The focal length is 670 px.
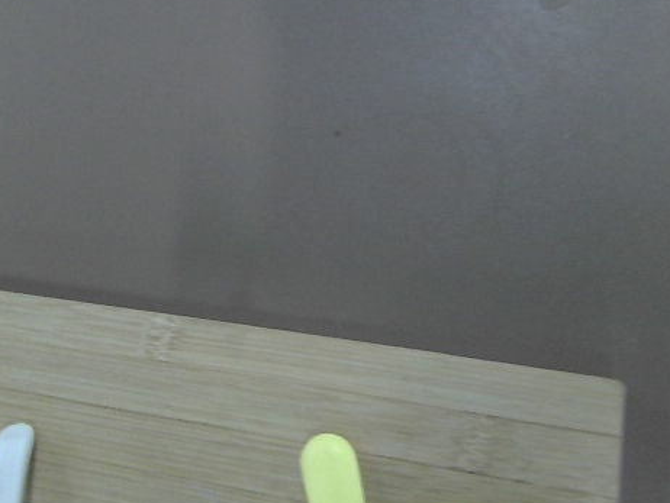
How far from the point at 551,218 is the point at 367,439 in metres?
0.119

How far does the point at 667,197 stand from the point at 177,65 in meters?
0.228

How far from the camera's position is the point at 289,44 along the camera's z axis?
0.313m

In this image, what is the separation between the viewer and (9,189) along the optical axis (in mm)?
327

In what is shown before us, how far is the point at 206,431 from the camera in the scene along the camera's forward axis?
28.5 centimetres

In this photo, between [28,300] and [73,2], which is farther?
[73,2]

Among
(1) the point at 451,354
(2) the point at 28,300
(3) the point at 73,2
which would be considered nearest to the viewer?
(1) the point at 451,354

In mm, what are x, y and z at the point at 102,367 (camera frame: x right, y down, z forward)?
(-103, 51, 296)

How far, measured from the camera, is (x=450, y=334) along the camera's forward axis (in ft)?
0.938

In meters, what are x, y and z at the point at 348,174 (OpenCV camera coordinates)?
(0.006, -0.035, 0.301)

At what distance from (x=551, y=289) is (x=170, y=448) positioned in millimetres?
174

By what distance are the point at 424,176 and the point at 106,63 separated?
0.549ft

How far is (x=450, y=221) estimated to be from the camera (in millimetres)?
292

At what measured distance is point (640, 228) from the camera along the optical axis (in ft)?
0.918

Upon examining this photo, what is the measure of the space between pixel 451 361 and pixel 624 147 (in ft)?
0.384

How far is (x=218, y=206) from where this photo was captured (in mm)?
309

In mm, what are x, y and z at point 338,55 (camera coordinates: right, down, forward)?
(2, -91, 308)

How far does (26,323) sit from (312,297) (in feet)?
0.432

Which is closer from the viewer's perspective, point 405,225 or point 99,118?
point 405,225

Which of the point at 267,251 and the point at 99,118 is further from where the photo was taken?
the point at 99,118

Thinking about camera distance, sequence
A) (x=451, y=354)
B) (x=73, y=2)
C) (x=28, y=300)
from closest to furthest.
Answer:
(x=451, y=354) → (x=28, y=300) → (x=73, y=2)

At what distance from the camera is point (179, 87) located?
0.319 m

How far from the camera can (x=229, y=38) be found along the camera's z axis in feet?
1.043
